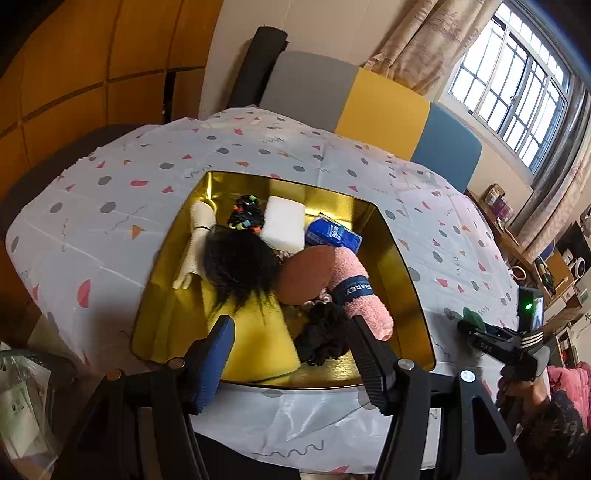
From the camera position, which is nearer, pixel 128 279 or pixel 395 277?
pixel 128 279

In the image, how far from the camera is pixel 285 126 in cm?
68.8

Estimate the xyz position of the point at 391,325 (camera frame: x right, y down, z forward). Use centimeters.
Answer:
(10.4, 7.0, 21.1)

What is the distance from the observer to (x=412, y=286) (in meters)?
0.24

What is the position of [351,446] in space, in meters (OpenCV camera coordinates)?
(0.060, 0.186, 0.160)

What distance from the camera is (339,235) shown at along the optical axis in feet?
0.99

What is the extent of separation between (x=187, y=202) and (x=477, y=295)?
59.7 centimetres

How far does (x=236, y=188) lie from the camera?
337 millimetres

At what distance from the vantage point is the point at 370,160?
68.6 cm

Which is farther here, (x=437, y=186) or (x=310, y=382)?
(x=437, y=186)

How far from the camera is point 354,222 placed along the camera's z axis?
0.38m

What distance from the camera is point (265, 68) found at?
33.03 inches

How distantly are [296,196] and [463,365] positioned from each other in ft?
1.27

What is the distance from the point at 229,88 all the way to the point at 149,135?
38.09 inches

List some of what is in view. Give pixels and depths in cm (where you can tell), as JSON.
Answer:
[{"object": "gold-lined box", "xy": [399, 251]}, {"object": "black wig", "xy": [240, 262], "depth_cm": 20.8}, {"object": "black scrunchie", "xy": [325, 338], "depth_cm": 19.3}, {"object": "white foam block", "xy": [283, 221], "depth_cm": 29.9}, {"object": "blue tissue pack", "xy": [332, 234], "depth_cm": 30.0}, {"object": "pink rolled towel", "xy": [360, 292], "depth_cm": 22.8}]

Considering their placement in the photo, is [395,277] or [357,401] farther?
[395,277]

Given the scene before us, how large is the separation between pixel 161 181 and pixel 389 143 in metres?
0.96

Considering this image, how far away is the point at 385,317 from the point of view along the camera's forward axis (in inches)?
8.42
